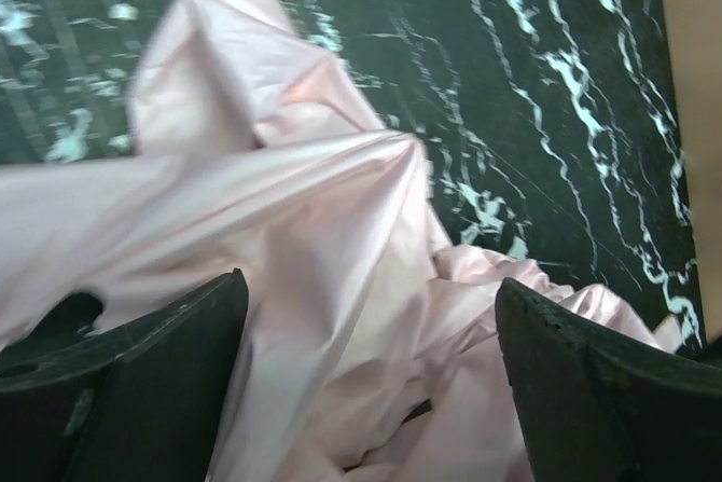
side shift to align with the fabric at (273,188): 3.0 cm to the left
